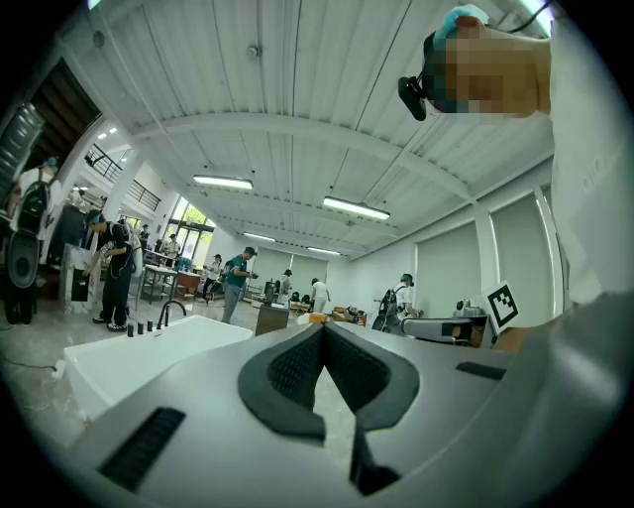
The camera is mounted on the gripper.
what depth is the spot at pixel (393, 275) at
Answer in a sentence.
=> The spot at pixel (393, 275) appears at a camera distance of 3813 mm.
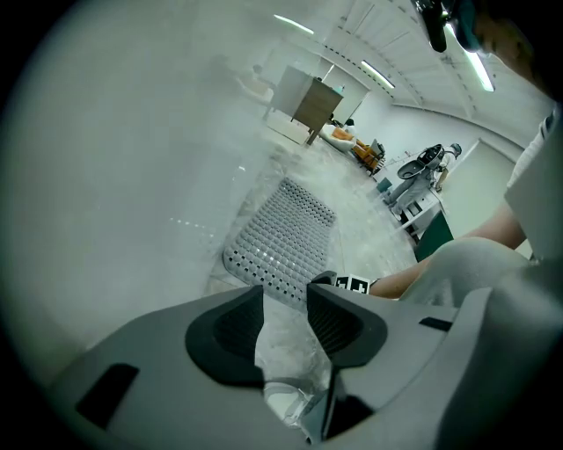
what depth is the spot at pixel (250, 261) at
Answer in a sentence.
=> The spot at pixel (250, 261) appears at a camera distance of 394 mm.
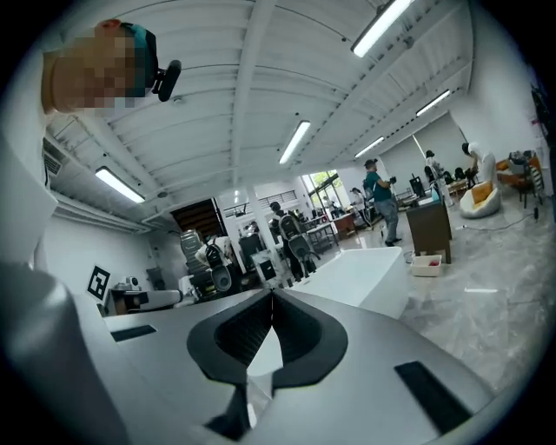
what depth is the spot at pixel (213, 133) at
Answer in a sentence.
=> The spot at pixel (213, 133) appears at a camera distance of 1730 mm.
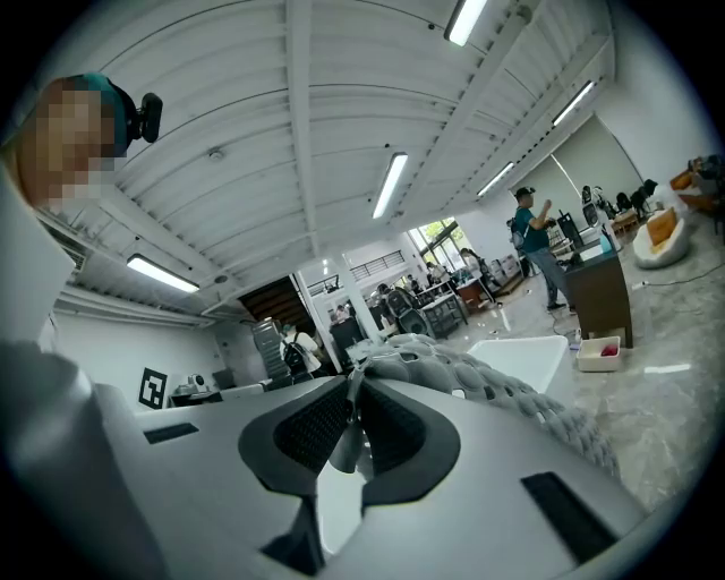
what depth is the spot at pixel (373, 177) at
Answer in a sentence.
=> The spot at pixel (373, 177) appears at a camera distance of 2227 mm.
